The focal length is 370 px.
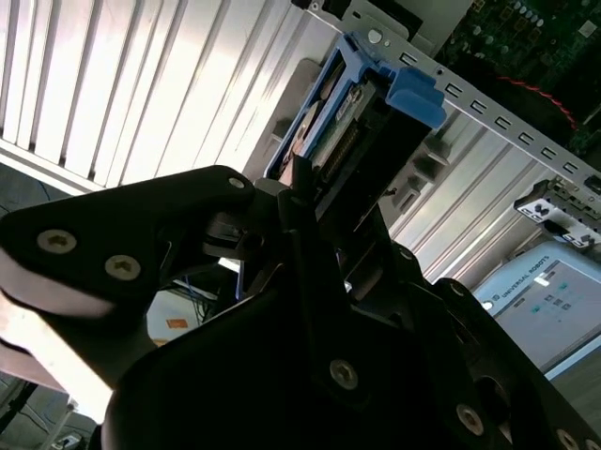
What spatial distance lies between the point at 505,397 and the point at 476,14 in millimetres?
379

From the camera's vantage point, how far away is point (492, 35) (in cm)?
36.5

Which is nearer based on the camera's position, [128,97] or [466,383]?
[466,383]

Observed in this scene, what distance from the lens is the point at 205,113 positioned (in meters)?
0.441

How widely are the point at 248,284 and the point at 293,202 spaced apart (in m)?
0.028

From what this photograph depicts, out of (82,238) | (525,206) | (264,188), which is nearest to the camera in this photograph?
(82,238)

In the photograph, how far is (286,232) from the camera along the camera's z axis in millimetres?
98

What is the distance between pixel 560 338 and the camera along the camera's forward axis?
1.846 feet

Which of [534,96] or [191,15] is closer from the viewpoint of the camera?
[534,96]

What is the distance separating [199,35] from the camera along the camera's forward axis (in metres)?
0.395

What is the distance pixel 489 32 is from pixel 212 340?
416 millimetres

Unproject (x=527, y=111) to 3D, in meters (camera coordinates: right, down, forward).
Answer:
(0.163, -0.080, 0.264)

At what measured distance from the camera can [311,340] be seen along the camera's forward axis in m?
0.069

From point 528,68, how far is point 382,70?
0.336 meters

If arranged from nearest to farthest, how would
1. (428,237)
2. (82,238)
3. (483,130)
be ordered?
(82,238)
(483,130)
(428,237)

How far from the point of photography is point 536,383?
91mm

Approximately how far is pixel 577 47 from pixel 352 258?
15.50 inches

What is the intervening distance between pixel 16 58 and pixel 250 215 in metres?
0.475

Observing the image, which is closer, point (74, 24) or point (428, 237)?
point (74, 24)

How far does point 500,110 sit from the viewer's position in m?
0.253

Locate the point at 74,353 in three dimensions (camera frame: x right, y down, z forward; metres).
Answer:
(-0.039, 0.023, 0.064)

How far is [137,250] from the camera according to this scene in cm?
7.5

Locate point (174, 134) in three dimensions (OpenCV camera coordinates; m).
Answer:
(-0.154, -0.109, 0.457)
